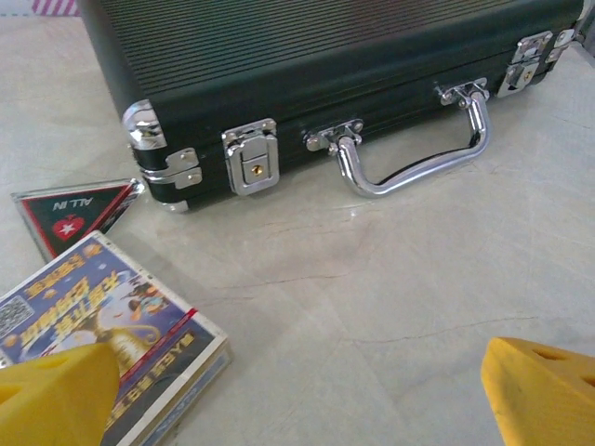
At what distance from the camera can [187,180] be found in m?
0.178

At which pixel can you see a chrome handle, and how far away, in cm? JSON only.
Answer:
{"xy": [414, 175], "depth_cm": 21.2}

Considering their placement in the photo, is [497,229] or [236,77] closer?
[236,77]

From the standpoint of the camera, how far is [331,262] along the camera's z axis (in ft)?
0.601

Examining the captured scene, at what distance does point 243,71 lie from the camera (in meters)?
0.175

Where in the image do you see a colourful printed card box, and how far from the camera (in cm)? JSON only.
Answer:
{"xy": [103, 320], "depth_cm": 14.4}

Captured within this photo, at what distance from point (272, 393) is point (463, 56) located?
0.208 m

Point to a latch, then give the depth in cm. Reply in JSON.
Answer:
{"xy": [253, 160], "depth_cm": 18.1}

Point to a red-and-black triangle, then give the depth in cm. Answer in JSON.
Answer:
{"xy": [74, 209], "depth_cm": 19.7}

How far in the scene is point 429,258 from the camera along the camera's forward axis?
18.4cm

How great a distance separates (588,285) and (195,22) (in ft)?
0.815

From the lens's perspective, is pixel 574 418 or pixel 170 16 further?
pixel 170 16

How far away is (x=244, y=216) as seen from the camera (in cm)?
20.2

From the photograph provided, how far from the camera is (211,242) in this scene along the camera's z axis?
0.191 meters

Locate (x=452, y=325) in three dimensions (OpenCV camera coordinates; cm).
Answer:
(7.1, 4.5, 16.2)

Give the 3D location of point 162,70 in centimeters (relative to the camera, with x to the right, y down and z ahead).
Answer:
(-6.3, -7.4, 17.4)

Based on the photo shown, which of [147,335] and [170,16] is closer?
[147,335]

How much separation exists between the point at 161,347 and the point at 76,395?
0.194 ft

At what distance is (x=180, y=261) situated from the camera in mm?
183

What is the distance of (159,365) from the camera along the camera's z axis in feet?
0.435

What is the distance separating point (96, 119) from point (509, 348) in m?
0.281
